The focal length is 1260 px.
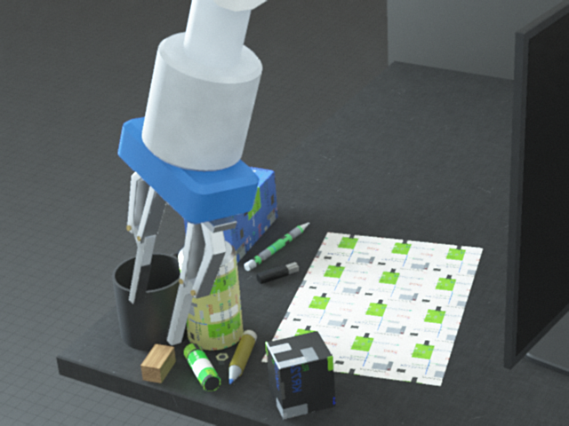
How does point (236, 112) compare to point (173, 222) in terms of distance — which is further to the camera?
point (173, 222)

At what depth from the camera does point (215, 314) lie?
1458 millimetres

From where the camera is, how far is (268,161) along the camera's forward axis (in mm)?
3595

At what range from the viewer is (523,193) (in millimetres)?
1129

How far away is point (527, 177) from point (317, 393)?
0.379 m

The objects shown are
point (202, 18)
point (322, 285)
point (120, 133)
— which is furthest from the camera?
point (120, 133)

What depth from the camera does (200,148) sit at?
34.01 inches

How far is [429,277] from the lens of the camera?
5.246 feet

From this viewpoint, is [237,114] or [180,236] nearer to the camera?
[237,114]

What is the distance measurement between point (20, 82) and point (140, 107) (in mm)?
495

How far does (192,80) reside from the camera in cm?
83.8

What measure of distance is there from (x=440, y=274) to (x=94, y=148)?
2278 mm

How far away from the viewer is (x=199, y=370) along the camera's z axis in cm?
142.8

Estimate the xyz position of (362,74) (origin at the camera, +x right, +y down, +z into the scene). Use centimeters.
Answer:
(25.2, -44.8, 408.4)

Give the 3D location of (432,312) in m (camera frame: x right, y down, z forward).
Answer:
(0.180, 0.122, 1.531)

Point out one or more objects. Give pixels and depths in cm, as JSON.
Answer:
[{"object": "block", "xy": [158, 363], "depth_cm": 143.9}, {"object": "plug", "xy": [276, 272], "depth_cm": 161.0}]

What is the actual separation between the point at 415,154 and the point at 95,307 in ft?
4.330

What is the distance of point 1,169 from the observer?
143.65 inches
